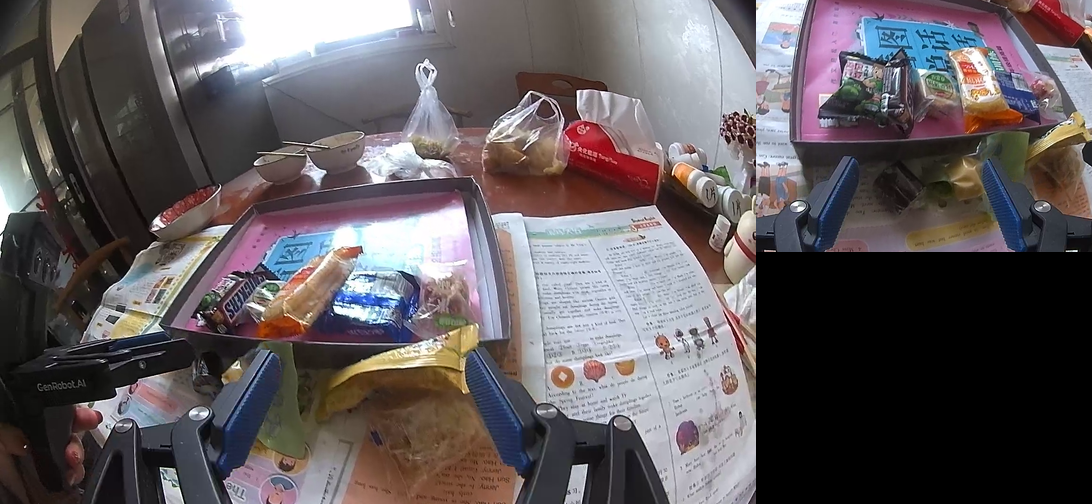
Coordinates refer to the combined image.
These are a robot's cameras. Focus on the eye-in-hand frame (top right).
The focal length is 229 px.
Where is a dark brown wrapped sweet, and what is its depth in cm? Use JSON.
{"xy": [898, 185], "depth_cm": 13.9}
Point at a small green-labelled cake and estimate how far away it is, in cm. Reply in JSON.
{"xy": [937, 88], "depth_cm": 18.7}
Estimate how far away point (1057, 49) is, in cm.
42.5
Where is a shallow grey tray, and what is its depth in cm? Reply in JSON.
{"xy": [801, 54], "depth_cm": 16.9}
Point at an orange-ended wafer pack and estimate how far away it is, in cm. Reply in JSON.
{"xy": [979, 85], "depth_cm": 19.1}
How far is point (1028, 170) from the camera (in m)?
0.213
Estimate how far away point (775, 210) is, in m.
0.116
